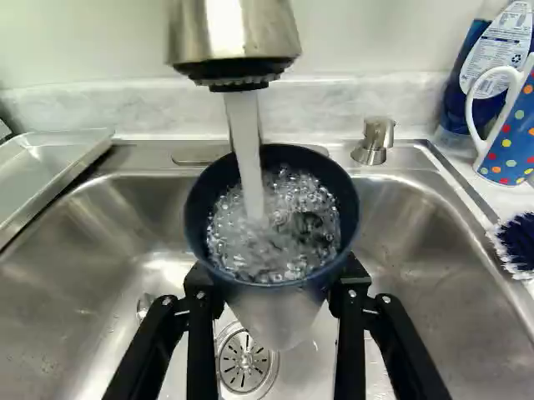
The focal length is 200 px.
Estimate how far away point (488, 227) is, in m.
0.218
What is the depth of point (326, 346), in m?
0.326
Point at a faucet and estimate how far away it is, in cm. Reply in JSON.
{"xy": [370, 153], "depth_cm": 30.4}
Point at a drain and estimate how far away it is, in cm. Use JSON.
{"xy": [247, 367], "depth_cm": 31.8}
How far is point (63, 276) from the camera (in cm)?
28.4
